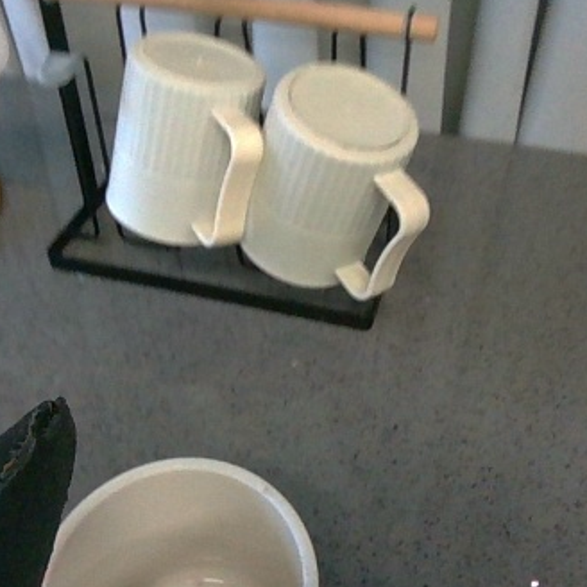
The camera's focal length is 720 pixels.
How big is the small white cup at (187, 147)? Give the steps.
Actual size ≈ 12.2 cm
Edge pixels: (173, 243), (204, 36)
Apparent size = √((204 - 173)² + (243 - 36)²) = 209 px
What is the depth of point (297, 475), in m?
0.37
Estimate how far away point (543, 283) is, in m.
0.48
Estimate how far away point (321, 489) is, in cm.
36.1
